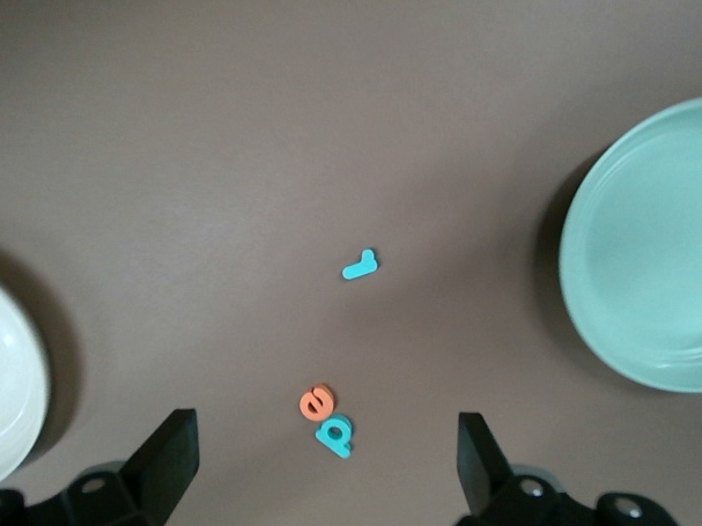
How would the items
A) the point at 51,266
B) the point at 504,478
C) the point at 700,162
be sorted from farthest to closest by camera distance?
the point at 51,266, the point at 700,162, the point at 504,478

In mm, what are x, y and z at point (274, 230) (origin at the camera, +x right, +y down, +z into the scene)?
(-56, -24, 329)

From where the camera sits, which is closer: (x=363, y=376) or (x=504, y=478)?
(x=504, y=478)

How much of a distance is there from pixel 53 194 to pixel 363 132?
0.234 m

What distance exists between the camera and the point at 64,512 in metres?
0.100

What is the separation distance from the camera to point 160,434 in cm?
13.1

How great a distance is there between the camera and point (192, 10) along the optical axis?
12.13 inches

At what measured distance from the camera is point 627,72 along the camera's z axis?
29.8cm

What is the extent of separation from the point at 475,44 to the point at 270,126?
0.502 feet

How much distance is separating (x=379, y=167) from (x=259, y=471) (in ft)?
0.841

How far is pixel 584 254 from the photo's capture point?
310 millimetres

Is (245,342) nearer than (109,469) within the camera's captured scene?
No

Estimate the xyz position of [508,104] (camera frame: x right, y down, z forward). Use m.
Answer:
(0.109, -0.110, 0.306)

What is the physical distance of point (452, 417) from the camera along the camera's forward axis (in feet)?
1.127

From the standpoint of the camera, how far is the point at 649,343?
319 millimetres

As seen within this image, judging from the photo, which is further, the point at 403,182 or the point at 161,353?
the point at 161,353

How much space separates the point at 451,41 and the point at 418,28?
0.025 m

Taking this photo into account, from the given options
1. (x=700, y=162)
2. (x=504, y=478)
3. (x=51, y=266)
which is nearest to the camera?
(x=504, y=478)

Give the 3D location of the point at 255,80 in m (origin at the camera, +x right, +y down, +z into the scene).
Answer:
(-0.067, -0.128, 0.313)

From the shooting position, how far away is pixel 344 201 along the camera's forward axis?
1.058 ft

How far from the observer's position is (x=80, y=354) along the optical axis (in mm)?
352

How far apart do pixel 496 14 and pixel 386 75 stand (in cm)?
8.4

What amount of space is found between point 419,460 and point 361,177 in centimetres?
22.4
